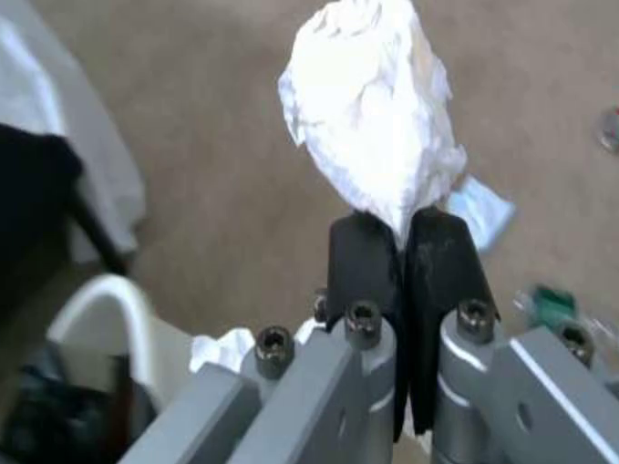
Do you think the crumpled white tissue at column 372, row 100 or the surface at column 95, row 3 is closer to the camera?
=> The crumpled white tissue at column 372, row 100.
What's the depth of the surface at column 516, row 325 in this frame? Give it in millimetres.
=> About 652 millimetres.
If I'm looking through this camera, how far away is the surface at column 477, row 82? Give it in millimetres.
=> About 923 millimetres.
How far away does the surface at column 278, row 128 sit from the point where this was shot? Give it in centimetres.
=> About 95.7 centimetres.
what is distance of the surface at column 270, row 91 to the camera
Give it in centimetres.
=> About 102.2 centimetres.
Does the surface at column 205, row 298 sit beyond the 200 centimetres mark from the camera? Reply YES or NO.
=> NO.
